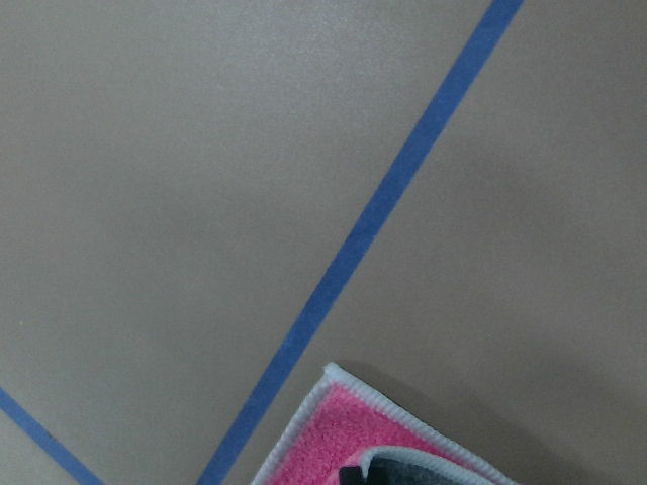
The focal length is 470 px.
Tell me the distance from the camera to the point at (557, 168). (in centimeters) A rough figure will do.
=> 17 centimeters
The point at (348, 350) is how far from the camera? (in centimeters) A rough figure will do.
=> 20 centimeters
Give the depth of the point at (274, 206) relative to the camera. (in centimeters) A rough figure will do.
=> 20 centimeters
How far is the point at (497, 409) from me, looking through this camera? (in centimeters) A rough figure will do.
=> 18 centimeters
How far does the point at (541, 224) lie from the point of view of this shot? (in centimeters) A rough figure will do.
=> 17 centimeters
